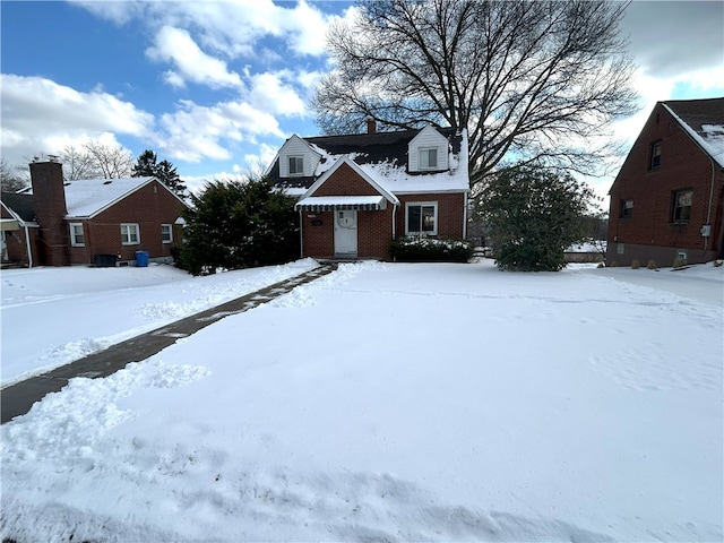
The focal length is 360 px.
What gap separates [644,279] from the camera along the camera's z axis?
10.2 m

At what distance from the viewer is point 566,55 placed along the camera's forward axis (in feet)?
68.1

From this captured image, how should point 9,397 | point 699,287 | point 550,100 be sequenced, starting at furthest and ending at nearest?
point 550,100 > point 699,287 > point 9,397

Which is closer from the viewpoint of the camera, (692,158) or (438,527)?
(438,527)

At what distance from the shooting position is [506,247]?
37.2 feet

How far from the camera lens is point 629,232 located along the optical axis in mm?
19078

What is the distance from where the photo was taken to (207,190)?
46.8ft

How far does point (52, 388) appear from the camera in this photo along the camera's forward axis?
3.83 m

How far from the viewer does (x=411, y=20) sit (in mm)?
21844

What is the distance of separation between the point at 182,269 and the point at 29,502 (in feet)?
73.8

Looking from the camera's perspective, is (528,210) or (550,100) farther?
(550,100)

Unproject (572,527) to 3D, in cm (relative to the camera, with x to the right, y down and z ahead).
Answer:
(117, 142, 200)

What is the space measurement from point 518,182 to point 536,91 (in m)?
15.4

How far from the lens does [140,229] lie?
23.8m

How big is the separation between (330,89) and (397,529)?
27.0 m

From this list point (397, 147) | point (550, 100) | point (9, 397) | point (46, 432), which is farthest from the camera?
point (550, 100)

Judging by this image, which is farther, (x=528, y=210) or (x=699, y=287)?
(x=528, y=210)

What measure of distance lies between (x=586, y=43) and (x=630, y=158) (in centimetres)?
690

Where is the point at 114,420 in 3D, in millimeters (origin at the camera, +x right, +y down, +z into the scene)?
(-2132, 1283, 3105)

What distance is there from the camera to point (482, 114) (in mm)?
24266

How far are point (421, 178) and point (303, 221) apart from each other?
571cm

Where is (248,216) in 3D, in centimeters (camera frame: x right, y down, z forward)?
(-443, -214, 1402)

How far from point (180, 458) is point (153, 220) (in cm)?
2596
